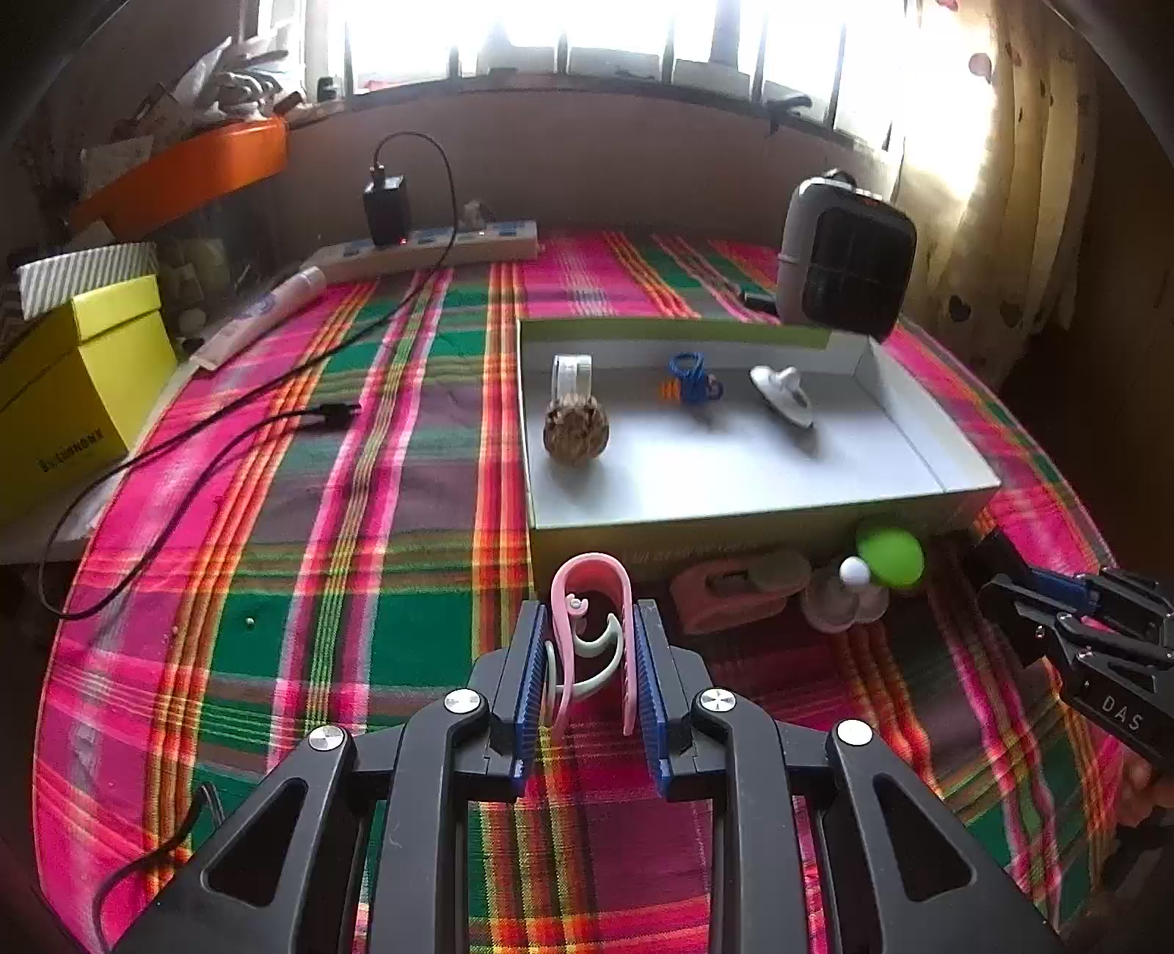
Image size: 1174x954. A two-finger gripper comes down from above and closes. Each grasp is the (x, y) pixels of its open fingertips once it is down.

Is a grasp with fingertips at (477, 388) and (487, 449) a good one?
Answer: No

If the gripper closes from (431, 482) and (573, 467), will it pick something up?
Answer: No

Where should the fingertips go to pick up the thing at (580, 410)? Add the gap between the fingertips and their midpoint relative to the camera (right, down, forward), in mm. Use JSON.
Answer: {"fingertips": [[508, 457], [643, 448]], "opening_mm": 61, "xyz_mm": [-5, -21, 201]}

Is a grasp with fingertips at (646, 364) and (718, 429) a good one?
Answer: No

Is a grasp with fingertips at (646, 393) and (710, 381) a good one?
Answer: Yes

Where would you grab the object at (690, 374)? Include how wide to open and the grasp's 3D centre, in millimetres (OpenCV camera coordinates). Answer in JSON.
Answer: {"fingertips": [[632, 399], [723, 378]], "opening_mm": 64, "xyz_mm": [52, -62, 244]}

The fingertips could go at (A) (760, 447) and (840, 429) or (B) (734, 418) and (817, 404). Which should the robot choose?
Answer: B

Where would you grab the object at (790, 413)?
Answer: [[722, 383], [833, 434]]

